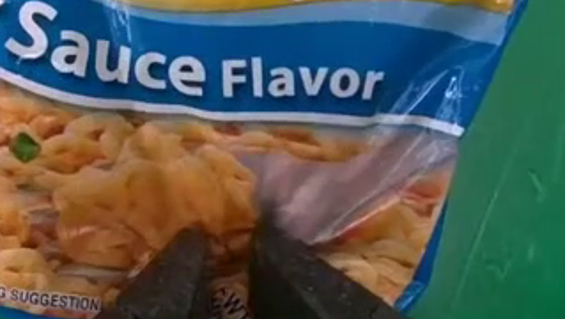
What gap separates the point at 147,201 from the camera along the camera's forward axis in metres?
0.09

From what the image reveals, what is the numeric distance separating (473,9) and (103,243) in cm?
7.0

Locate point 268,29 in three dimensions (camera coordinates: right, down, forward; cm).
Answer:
(-0.2, -2.0, 8.8)

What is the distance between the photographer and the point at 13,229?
8.9 centimetres

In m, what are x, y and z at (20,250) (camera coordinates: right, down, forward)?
(-0.044, 0.015, 0.090)

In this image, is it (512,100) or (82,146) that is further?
(512,100)

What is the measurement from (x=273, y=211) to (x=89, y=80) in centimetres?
3.7

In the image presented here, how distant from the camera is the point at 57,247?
9.2 cm

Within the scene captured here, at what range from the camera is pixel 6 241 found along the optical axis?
89 mm

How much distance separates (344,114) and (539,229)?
0.05 m

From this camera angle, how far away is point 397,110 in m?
0.10

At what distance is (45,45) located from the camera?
8.4cm

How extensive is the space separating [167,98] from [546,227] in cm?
7.6

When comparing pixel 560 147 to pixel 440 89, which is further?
pixel 560 147

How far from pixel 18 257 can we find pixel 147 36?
0.140 feet

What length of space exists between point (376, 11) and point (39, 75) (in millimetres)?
53

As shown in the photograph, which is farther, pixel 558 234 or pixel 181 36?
pixel 558 234

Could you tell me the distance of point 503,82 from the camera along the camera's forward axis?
0.12 m

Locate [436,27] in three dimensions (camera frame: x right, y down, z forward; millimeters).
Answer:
(23, -20, 94)

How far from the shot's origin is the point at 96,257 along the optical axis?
0.307ft

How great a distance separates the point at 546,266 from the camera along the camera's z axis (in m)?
0.12
